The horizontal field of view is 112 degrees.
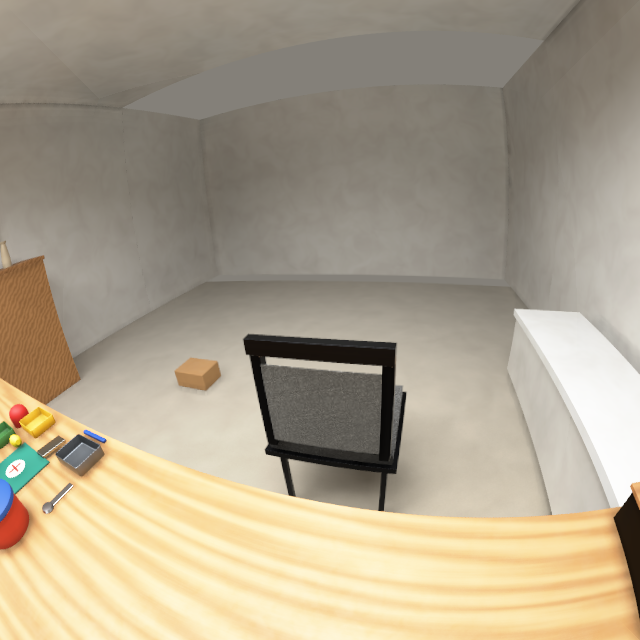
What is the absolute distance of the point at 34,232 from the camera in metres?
2.487

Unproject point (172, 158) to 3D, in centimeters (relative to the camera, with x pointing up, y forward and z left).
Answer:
(262.0, 449.9, 239.3)

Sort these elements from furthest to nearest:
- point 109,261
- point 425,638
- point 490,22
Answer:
point 109,261, point 490,22, point 425,638

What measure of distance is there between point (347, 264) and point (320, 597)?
5.091 metres

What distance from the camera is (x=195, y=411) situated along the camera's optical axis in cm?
221.0

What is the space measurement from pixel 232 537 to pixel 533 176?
4218 mm

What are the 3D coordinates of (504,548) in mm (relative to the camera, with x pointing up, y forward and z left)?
(-470, 482, -379)

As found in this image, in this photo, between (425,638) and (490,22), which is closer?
(425,638)

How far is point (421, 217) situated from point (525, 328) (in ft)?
10.704

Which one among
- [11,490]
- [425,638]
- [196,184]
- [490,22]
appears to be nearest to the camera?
[425,638]

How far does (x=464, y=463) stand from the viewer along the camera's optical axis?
1572 mm

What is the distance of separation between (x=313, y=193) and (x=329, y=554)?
5119 millimetres

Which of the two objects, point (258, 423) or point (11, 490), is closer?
point (11, 490)

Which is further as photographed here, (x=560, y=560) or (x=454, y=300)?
(x=454, y=300)

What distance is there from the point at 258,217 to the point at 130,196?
88.72 inches

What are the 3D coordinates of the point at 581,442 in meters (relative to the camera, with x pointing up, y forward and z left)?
(-0.510, 0.990, -1.088)

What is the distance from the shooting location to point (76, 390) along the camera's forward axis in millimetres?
2474

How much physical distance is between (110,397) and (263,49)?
3694 millimetres

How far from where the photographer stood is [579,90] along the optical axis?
1.558 m

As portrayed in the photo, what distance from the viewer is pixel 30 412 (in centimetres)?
91.5

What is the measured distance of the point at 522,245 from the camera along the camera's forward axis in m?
3.675

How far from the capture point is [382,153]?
175.45 inches

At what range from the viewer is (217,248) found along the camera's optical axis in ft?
19.323
